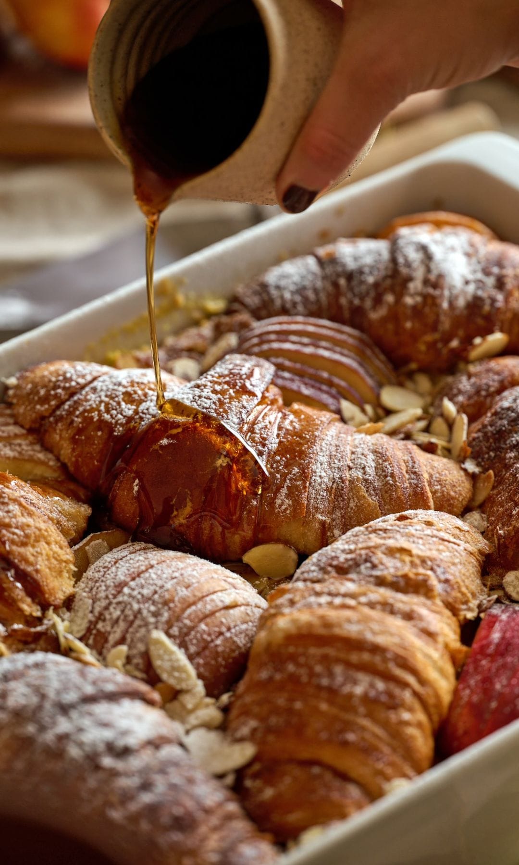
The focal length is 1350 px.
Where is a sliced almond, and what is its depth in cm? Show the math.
Location: (218, 751)
Opposite edges: (183, 741), (250, 760)
Apparent size = √((250 - 183)² + (760 - 741)²) = 70 px
Physical size ≈ 1.7 cm
Distance = focal length × physical size / apparent size = 1350 × 1.7 / 70 = 32.8 cm
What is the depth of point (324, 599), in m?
0.340
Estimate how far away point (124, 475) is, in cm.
39.2
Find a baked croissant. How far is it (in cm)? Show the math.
Location: (216, 465)
Opposite edges: (16, 413), (465, 503)
Apparent size = √((465 - 16)² + (503 - 413)²) = 458 px
Physical size ≈ 13.3 cm
Distance = focal length × physical size / apparent size = 1350 × 13.3 / 458 = 39.2 cm
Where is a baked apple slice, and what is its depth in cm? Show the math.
Location: (319, 361)
Opposite edges: (243, 333), (392, 383)
Apparent size = √((392 - 243)² + (383 - 333)²) = 157 px
Physical size ≈ 5.1 cm
Distance = focal length × physical size / apparent size = 1350 × 5.1 / 157 = 43.9 cm
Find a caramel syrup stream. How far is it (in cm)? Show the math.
Location: (151, 302)
Opposite edges: (148, 216), (160, 410)
Apparent size = √((160 - 148)² + (410 - 216)²) = 194 px
Physical size ≈ 5.7 cm
Distance = focal length × physical size / apparent size = 1350 × 5.7 / 194 = 39.7 cm
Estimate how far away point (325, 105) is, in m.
0.344
